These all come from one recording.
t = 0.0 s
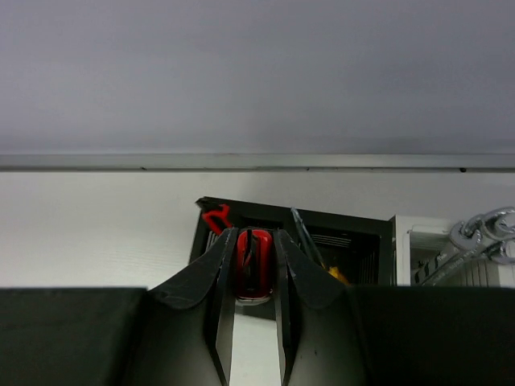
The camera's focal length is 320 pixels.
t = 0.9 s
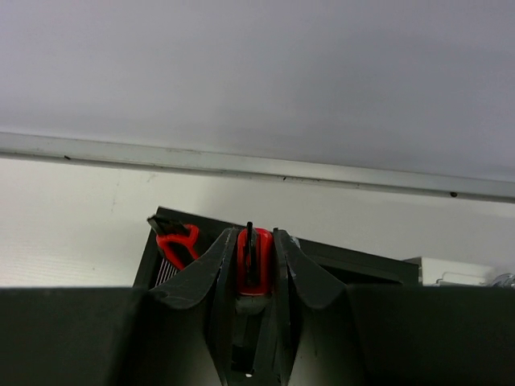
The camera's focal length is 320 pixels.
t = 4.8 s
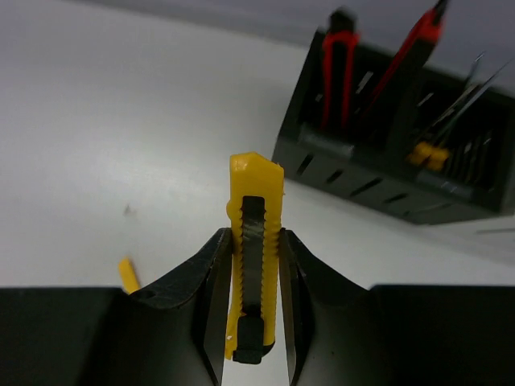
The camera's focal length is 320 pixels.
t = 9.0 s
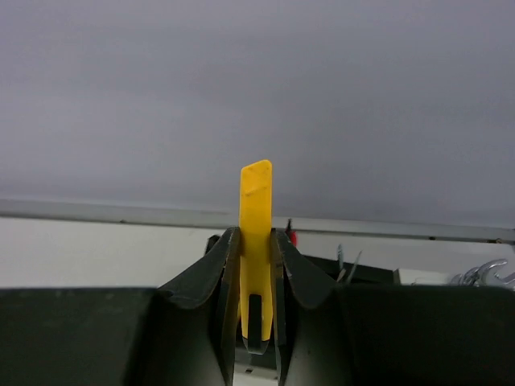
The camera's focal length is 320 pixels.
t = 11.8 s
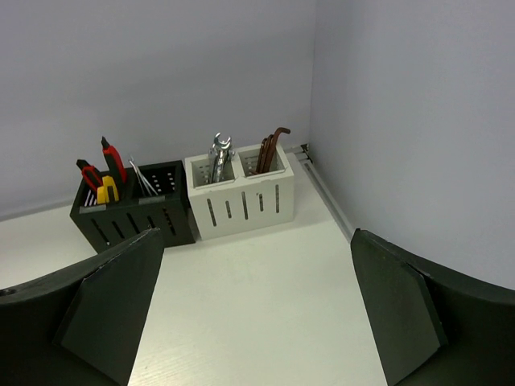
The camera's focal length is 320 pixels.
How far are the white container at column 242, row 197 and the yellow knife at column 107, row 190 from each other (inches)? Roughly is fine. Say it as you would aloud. Ten inches.
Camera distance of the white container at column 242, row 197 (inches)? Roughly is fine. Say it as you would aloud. Twenty-three inches.
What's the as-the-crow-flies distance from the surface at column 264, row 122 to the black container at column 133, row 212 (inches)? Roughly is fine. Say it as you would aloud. Fifteen inches.
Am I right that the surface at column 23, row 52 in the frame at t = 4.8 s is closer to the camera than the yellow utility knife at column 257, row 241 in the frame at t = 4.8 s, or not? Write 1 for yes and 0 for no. 0
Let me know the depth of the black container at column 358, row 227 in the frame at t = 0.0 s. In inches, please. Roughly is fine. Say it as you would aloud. Twelve inches.
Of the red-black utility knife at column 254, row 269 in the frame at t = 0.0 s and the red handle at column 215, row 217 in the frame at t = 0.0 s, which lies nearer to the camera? The red-black utility knife.
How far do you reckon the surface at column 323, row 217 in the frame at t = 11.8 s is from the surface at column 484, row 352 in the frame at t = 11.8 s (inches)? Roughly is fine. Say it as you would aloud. Twenty-three inches.
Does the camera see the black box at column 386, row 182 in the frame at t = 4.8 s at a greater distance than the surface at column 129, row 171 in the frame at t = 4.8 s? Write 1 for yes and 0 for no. 0
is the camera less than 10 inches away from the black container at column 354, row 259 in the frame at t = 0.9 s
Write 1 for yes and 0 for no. 1
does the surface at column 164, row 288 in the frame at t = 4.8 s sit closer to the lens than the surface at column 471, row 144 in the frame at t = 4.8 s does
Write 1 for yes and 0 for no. 1
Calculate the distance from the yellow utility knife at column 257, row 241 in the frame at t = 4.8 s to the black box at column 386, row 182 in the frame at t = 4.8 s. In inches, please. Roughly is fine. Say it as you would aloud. Six inches.
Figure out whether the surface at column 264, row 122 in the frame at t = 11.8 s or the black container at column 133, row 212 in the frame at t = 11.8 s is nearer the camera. The black container at column 133, row 212 in the frame at t = 11.8 s.
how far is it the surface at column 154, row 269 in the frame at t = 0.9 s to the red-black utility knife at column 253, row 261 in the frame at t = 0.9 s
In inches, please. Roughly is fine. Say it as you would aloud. Four inches.
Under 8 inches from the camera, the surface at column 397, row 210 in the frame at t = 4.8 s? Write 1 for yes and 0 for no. 0
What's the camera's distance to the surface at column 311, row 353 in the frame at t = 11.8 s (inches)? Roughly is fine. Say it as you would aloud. Eighteen inches.
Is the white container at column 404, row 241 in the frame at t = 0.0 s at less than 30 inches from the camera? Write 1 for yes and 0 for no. 1
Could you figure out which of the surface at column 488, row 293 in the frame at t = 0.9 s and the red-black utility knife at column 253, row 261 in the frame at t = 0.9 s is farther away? The red-black utility knife at column 253, row 261 in the frame at t = 0.9 s.
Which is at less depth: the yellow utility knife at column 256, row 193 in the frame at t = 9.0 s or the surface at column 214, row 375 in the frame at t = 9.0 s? The surface at column 214, row 375 in the frame at t = 9.0 s.
